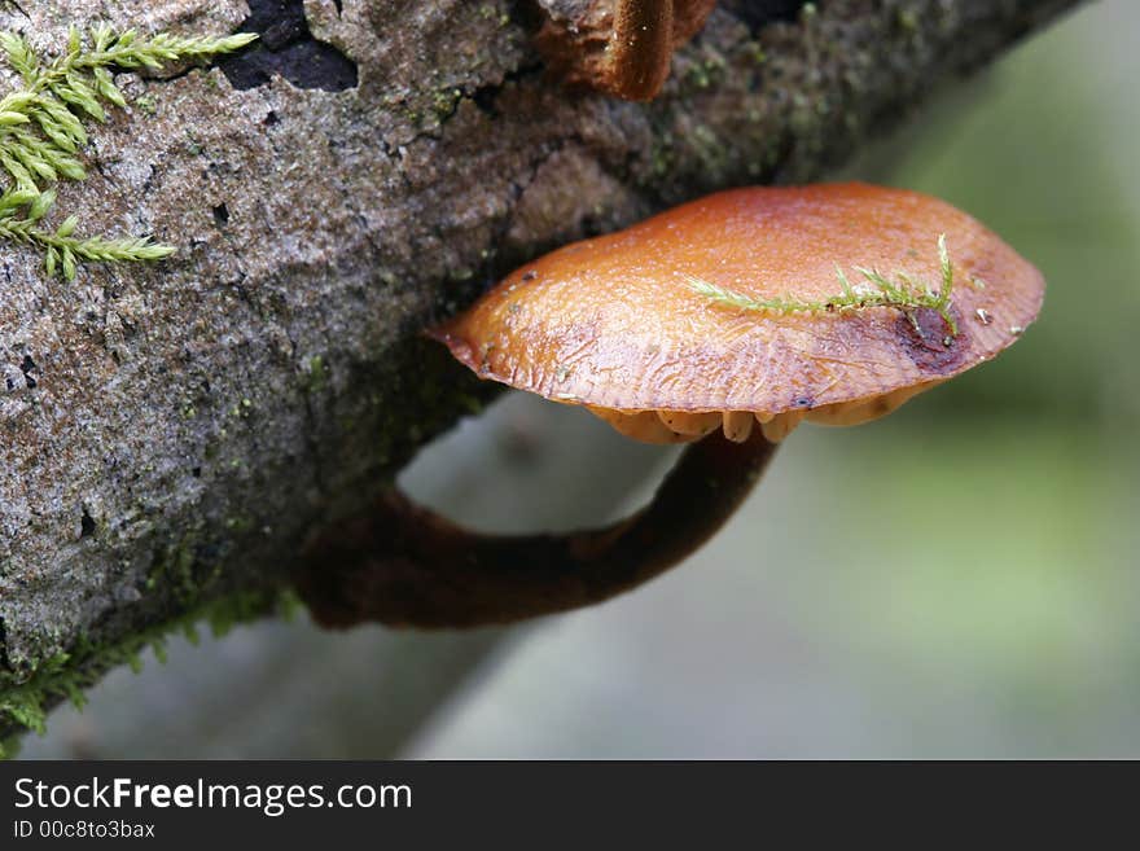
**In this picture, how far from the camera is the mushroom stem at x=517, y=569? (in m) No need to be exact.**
0.11

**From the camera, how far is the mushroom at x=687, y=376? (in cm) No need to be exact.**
9

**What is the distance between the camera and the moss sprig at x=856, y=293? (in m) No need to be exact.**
0.09

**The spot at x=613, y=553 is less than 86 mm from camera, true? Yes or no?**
No

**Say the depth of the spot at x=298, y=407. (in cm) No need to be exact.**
10

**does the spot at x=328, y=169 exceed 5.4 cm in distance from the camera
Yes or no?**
Yes

